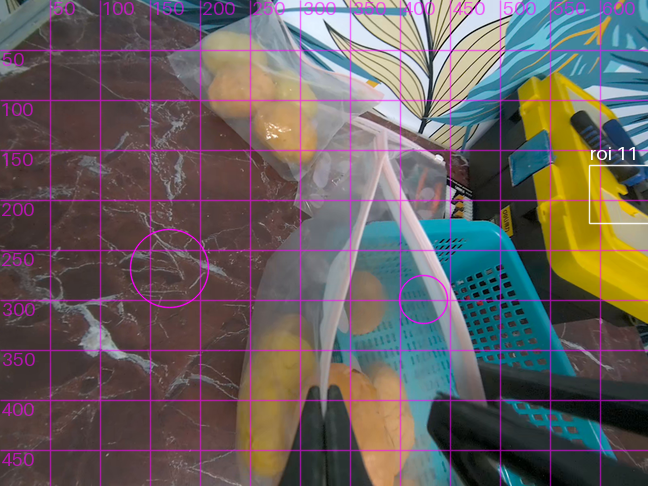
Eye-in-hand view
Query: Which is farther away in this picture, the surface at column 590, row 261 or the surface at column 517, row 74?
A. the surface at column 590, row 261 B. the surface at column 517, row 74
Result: B
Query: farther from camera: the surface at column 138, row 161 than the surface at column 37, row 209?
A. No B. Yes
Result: B
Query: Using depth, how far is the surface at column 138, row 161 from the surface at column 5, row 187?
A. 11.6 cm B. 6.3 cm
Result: A
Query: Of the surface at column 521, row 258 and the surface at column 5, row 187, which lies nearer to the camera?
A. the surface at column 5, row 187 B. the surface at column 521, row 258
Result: A
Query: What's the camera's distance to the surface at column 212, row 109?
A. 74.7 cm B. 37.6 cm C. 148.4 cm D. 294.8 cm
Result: B
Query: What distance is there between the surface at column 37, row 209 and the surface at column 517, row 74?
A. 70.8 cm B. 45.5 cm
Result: A
